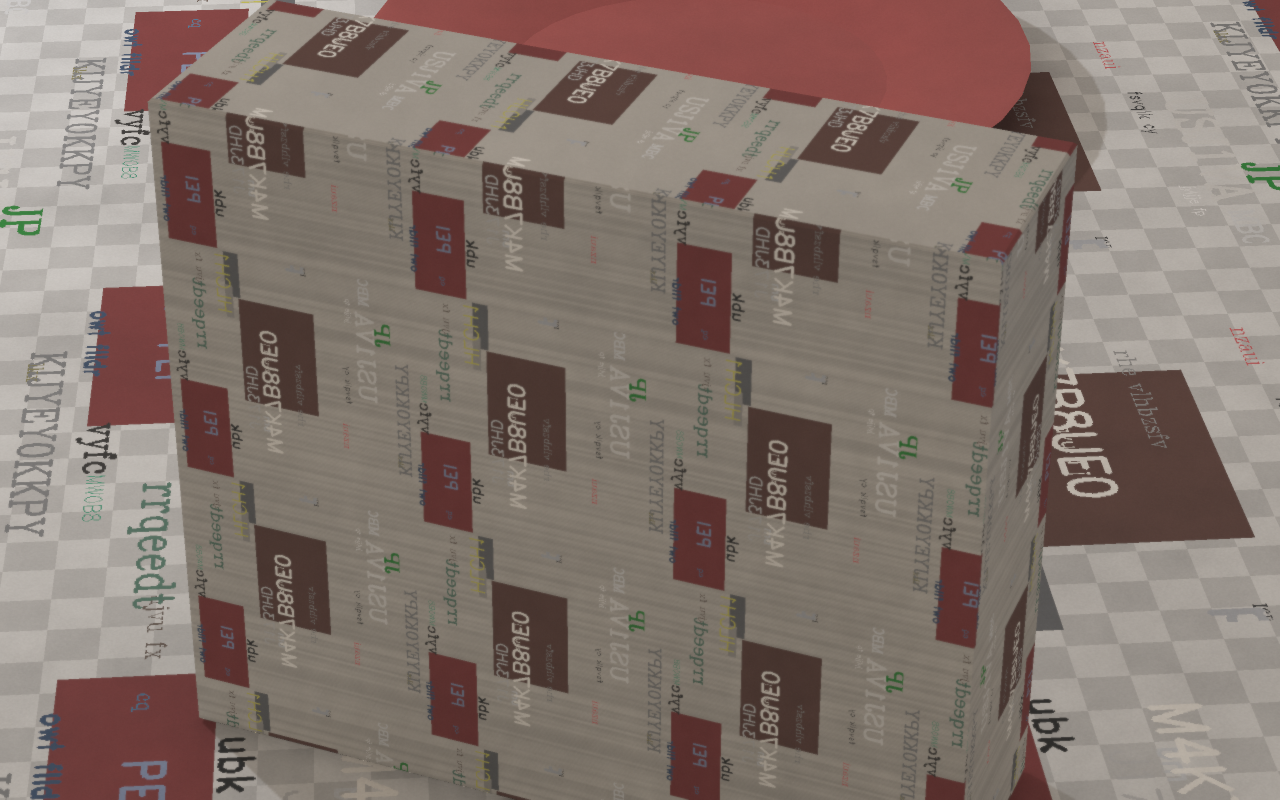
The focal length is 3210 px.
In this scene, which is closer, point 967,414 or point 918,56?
point 967,414

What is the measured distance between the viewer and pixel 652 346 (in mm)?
725

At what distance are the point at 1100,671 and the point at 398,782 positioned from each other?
0.627ft

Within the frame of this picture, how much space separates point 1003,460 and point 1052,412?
1.82 inches

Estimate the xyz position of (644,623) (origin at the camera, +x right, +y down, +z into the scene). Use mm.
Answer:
(1, 53, 766)

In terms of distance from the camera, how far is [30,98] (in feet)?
3.77

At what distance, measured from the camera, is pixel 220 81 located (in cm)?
75.2

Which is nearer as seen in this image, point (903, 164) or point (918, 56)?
point (903, 164)

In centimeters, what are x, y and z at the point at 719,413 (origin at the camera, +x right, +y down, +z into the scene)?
(1.8, 0.3, 72.7)

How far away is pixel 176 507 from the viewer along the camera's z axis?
0.93 m

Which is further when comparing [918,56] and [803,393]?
[918,56]

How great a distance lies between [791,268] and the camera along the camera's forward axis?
701 mm

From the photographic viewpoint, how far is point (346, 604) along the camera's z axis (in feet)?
2.62

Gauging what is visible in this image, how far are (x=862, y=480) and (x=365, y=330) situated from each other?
0.407ft

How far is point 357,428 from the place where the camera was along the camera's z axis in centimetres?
77.0

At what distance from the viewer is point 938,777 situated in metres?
0.76

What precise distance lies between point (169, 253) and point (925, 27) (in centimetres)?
48.0
